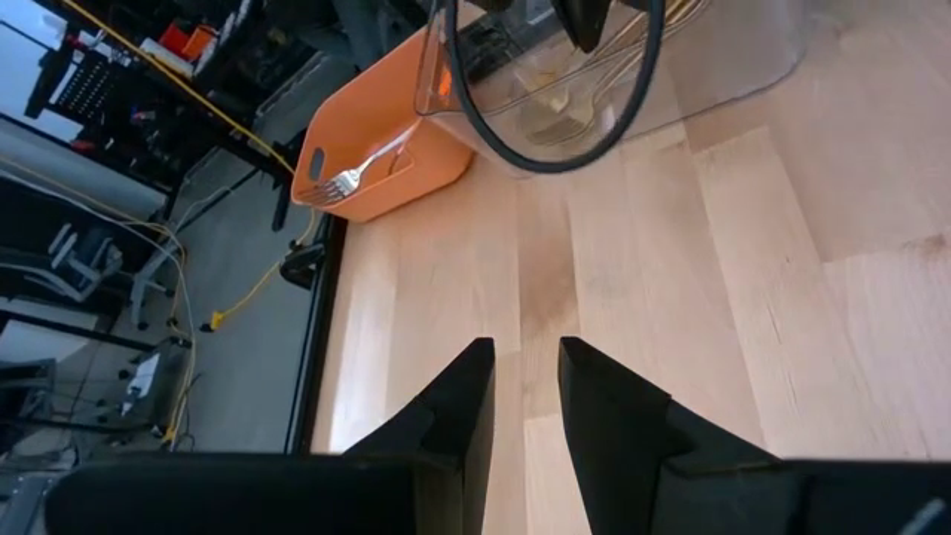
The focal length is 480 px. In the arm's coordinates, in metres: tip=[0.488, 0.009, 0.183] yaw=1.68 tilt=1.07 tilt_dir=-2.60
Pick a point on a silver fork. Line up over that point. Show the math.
Silver fork: at (338, 187)
Where the gripper would land: (738, 476)
Gap right in the image ≈ -0.299 m
Gap up in the image ≈ 0.308 m
Image right, in the arm's axes = (cos(yaw), sin(yaw)) = (cos(1.68), sin(1.68)) = (-0.109, 0.994)
Image up, in the arm's axes = (-sin(yaw), cos(yaw)) = (-0.994, -0.109)
Move = gap right · image right + gap up · image up = -0.299 · (-0.109, 0.994) + 0.308 · (-0.994, -0.109) = (-0.274, -0.331) m
Target = tip + move = (0.488, 0.009) + (-0.274, -0.331) = (0.214, -0.322) m
Distance to move = √((-0.274)² + (-0.331)²) = 0.430 m
Lined up to begin with (within 0.02 m)? 0.430 ≥ 0.02, so no
